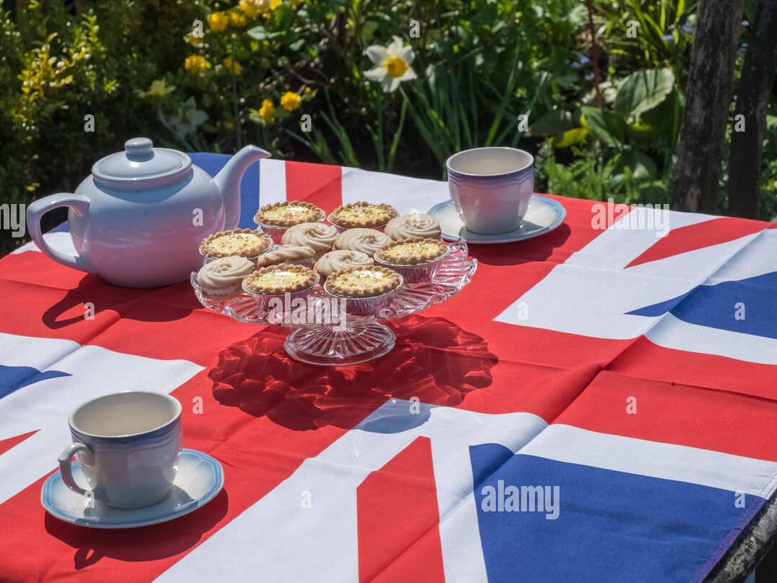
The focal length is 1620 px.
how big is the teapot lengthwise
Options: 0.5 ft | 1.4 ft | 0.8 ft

0.8 ft

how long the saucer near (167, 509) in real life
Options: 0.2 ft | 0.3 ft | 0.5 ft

0.5 ft

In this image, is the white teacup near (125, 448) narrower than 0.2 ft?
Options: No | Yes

No

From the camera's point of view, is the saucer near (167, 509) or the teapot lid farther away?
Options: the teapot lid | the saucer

the teapot lid

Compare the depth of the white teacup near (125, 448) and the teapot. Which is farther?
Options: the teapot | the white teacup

the teapot

